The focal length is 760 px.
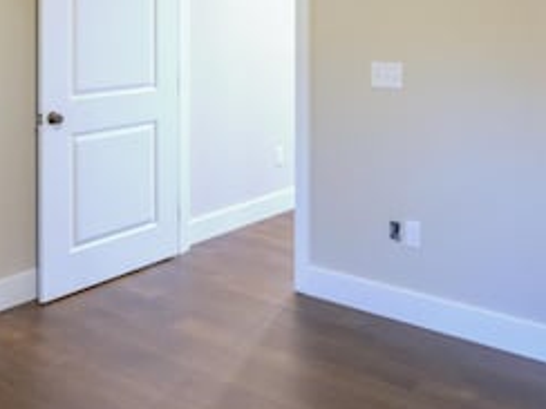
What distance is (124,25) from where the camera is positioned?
13.1ft

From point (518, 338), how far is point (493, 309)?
153 mm

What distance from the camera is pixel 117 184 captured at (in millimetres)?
4133

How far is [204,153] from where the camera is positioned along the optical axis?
494cm

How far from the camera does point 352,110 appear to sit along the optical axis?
3653 millimetres

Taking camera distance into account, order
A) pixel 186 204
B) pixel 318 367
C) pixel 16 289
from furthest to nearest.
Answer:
pixel 186 204 > pixel 16 289 > pixel 318 367

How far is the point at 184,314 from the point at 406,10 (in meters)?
1.77

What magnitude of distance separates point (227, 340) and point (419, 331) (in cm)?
86

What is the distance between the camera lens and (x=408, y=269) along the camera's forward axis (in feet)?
11.8

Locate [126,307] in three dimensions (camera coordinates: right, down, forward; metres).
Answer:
(-0.71, 0.48, 3.84)

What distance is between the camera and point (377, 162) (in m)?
3.62

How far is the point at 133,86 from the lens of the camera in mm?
4105

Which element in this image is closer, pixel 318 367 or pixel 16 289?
pixel 318 367

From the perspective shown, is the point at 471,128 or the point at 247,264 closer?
the point at 471,128

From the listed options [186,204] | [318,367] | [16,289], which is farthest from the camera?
[186,204]

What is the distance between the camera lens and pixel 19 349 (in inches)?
133

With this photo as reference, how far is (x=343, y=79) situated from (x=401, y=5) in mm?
475

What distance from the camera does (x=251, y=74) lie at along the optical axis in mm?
5244

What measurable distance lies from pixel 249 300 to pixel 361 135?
39.6 inches

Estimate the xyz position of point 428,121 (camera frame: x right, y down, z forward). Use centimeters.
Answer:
(70, -38, 339)

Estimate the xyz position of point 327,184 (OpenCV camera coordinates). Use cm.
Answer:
(28, -11, 381)

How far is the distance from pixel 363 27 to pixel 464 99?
61 cm
